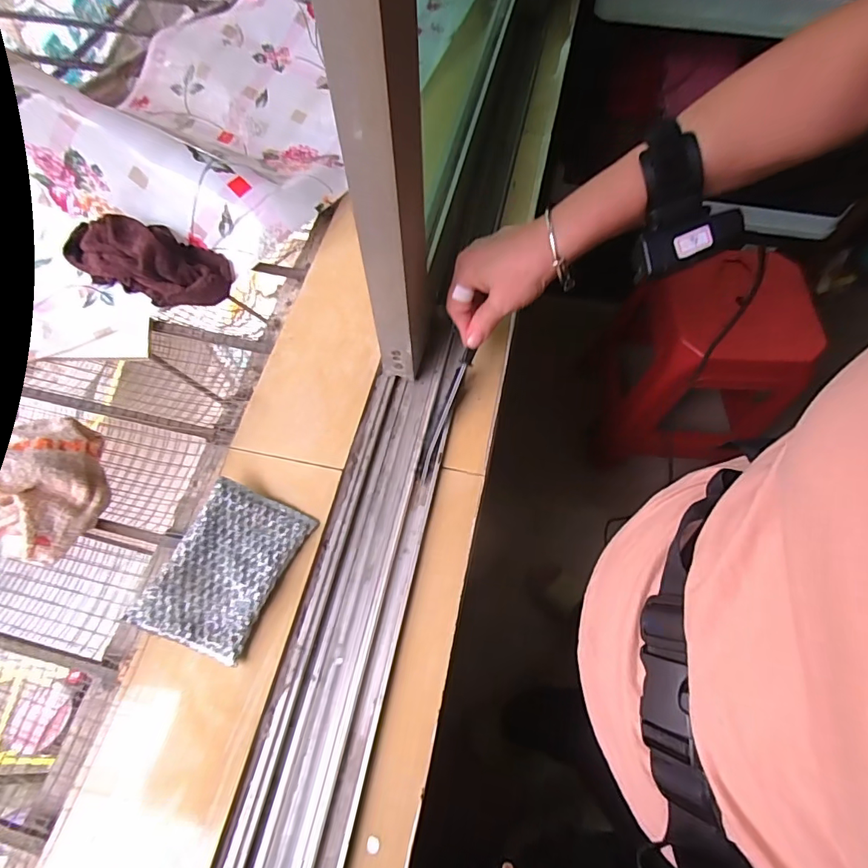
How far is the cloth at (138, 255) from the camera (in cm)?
53.9
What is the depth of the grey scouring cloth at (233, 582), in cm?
40.3
